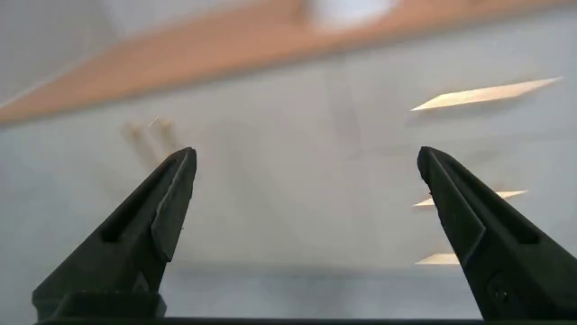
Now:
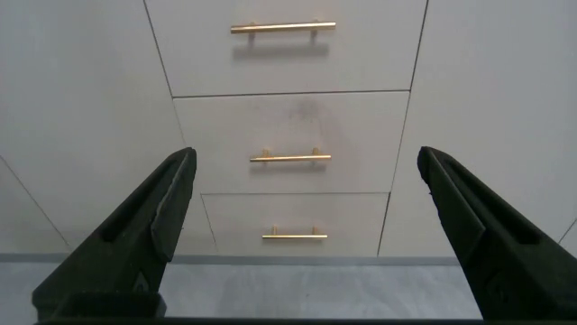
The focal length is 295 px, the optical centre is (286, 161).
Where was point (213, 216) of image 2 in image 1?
[372, 253]
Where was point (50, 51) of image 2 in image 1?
[260, 144]
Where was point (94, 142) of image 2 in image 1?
[280, 202]
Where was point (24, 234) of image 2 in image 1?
[209, 265]
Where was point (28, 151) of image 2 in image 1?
[226, 210]
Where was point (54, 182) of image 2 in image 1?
[241, 231]
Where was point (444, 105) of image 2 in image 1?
out of view
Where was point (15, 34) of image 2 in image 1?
[237, 136]
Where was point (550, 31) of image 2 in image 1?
out of view
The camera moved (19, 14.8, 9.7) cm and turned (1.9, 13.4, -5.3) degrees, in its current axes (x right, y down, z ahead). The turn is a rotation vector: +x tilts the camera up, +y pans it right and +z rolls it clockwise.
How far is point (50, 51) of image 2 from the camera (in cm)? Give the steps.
Same point in image 1: (260, 144)
Lens distortion: small
With the camera's turn undone = (260, 144) rotated by (-1.9, -13.4, 5.3) degrees = (189, 147)
Parallax in x = 189 − 50 = 139 px
Pixels from centre = 189 − 286 = -97 px
Depth = (focal length × move right − pixels from centre × move ahead) ÷ parallax = (295 × 19 − (-97) × 9.7) ÷ 139 = (5605 − (-940.9)) ÷ 139 = 6545.9 ÷ 139 = 47.1 cm
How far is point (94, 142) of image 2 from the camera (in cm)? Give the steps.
Same point in image 1: (280, 202)
Lens distortion: small
With the camera's turn undone = (280, 202) rotated by (-1.9, -13.4, 5.3) degrees = (205, 210)
Parallax in x = 205 − 94 = 111 px
Pixels from centre = 205 − 286 = -81 px
Depth = (focal length × move right − pixels from centre × move ahead) ÷ parallax = (295 × 19 − (-81) × 9.7) ÷ 111 = (5605 − (-785.7)) ÷ 111 = 6390.7 ÷ 111 = 57.6 cm
